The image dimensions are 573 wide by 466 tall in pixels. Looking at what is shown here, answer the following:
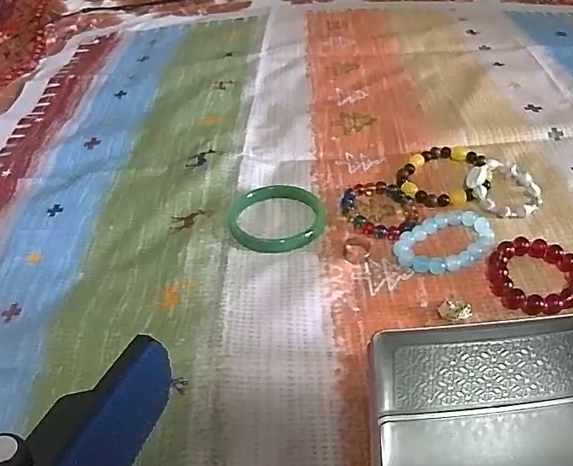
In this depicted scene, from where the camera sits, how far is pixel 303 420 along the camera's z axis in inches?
10.71

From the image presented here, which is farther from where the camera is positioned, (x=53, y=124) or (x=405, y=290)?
(x=53, y=124)

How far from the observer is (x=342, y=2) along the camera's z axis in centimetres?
81.0

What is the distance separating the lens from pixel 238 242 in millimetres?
392

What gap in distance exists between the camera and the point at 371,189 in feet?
1.404

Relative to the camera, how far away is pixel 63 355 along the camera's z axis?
319mm

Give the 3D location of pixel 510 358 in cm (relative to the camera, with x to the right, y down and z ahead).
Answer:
(10.7, 6.3, 23.4)

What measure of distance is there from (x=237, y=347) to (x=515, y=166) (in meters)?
0.289

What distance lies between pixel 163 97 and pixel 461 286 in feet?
1.371

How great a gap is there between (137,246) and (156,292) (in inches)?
2.25

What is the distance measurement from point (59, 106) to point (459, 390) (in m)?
0.577

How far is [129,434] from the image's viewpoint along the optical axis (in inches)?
3.83

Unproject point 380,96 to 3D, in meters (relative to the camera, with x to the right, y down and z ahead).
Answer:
(0.100, -0.147, 0.549)

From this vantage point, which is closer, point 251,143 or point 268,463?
point 268,463

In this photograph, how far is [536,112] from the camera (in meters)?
0.493

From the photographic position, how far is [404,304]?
0.334 metres

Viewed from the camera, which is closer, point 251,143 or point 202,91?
point 251,143

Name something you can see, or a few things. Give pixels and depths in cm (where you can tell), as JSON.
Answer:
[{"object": "red bead bracelet", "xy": [538, 275]}, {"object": "gold trinket", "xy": [452, 310], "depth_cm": 32.2}, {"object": "small ring", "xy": [356, 248]}, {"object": "striped cloth", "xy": [167, 162], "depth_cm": 48.6}, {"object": "green bangle", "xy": [279, 218]}]
